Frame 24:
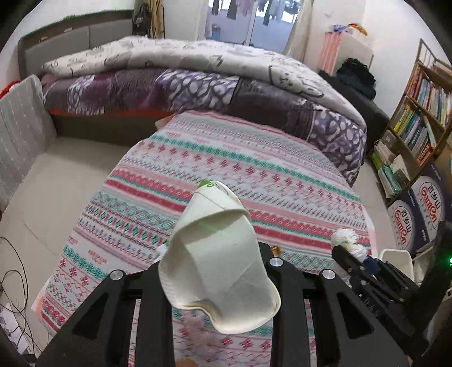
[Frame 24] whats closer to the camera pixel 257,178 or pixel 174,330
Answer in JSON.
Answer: {"estimate": "pixel 174,330"}
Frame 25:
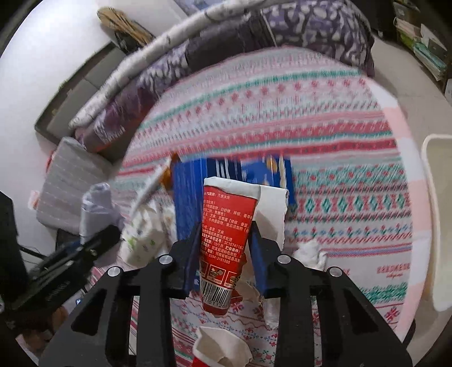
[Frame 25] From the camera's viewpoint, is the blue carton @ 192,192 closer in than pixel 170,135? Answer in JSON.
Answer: {"estimate": true}
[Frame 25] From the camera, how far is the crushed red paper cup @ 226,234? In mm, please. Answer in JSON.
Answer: {"estimate_mm": 100}
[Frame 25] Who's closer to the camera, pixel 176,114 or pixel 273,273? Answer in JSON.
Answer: {"estimate": "pixel 273,273"}
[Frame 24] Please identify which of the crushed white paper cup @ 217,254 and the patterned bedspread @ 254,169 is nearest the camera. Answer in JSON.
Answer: {"estimate": "crushed white paper cup"}
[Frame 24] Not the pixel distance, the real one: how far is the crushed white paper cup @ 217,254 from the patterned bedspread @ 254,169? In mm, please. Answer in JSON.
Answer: {"estimate_mm": 309}
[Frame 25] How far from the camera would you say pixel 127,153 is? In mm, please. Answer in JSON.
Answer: {"estimate_mm": 447}
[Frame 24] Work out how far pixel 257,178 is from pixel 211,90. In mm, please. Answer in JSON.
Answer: {"estimate_mm": 326}
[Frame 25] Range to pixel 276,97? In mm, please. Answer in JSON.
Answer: {"estimate_mm": 245}
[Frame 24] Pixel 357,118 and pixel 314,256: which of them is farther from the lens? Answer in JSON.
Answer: {"estimate": "pixel 357,118"}
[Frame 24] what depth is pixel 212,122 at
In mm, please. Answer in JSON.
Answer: {"estimate_mm": 456}
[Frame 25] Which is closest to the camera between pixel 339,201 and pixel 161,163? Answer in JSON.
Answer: {"estimate": "pixel 339,201"}
